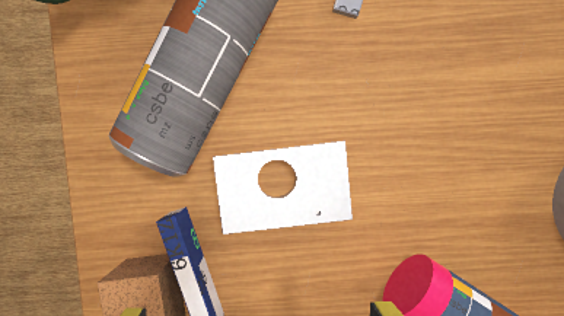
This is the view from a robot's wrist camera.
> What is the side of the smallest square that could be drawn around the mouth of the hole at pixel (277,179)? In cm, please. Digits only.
2.7
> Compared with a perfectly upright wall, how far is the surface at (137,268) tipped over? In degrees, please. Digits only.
0
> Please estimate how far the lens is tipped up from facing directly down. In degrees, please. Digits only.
4
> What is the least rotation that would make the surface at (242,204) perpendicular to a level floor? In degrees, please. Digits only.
90
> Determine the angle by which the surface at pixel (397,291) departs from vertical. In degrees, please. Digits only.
0
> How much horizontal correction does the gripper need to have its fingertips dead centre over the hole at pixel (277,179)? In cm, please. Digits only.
4.6
